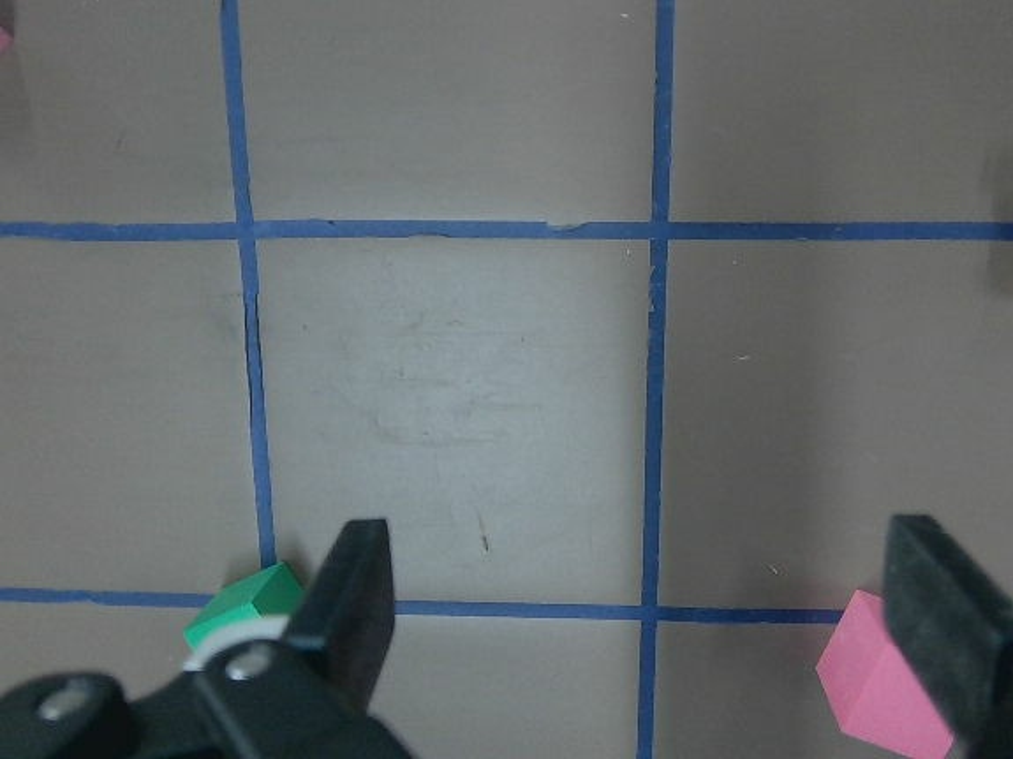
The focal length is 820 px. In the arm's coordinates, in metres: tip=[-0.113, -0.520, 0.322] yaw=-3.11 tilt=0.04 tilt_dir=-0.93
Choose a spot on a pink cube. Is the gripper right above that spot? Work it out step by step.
Pink cube: pixel (883, 707)
Where the gripper would land: (624, 305)
Offset right in the image ≈ 0.138 m
Offset up in the image ≈ -0.212 m
Image right, in the arm's axes = (cos(yaw), sin(yaw)) = (cos(-3.11), sin(-3.11)) = (-1.000, -0.032)
Image up, in the arm's axes = (-sin(yaw), cos(yaw)) = (0.032, -1.000)
Move = offset right * image right + offset up * image up = 0.138 * (-1.000, -0.032) + (-0.212) * (0.032, -1.000) = (-0.145, 0.208) m
Target = tip + move = (-0.113, -0.520) + (-0.145, 0.208) = (-0.258, -0.312) m
Length of the move = sqrt((-0.145)^2 + 0.208^2) = 0.254 m
Lined up (within 0.02 m)? 0.254 >= 0.02, so no
